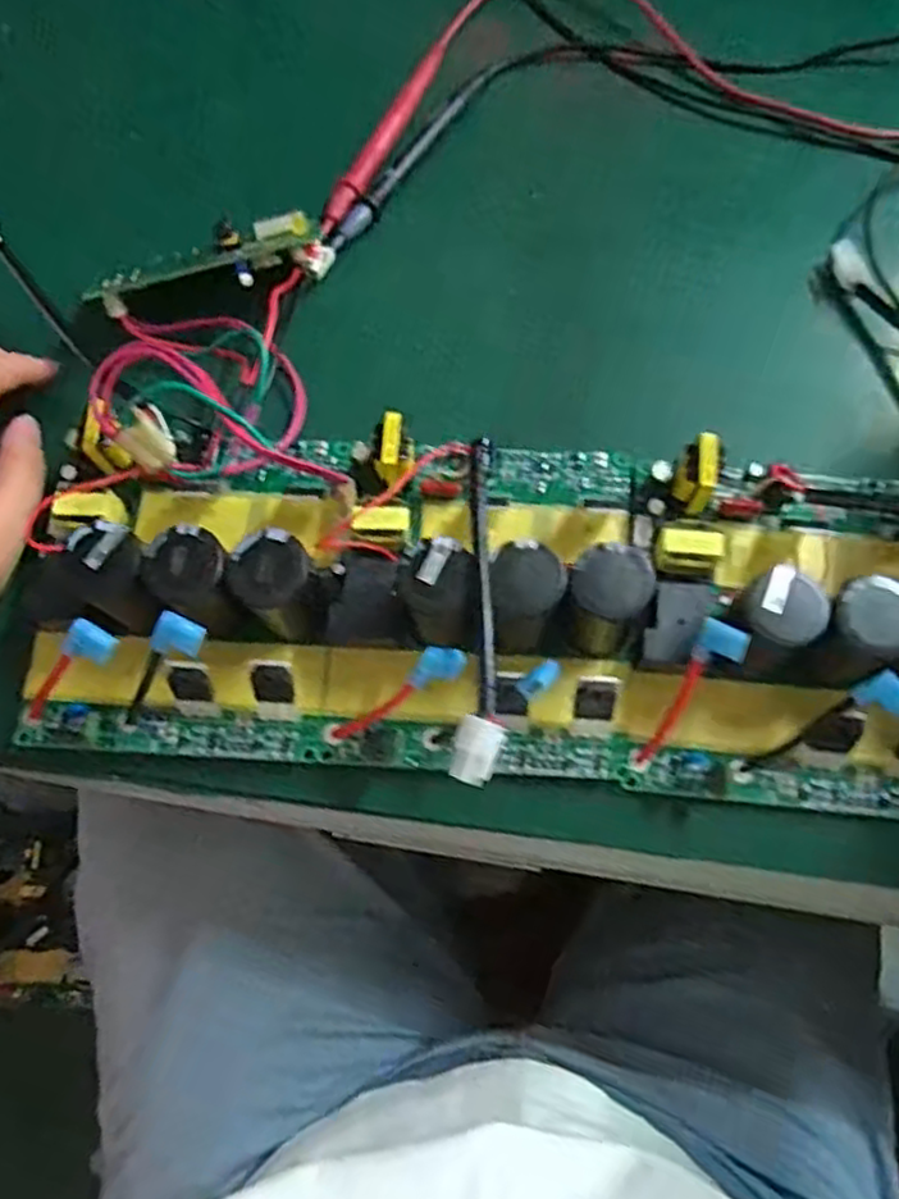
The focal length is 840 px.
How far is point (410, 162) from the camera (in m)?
0.407
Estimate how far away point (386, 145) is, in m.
0.414
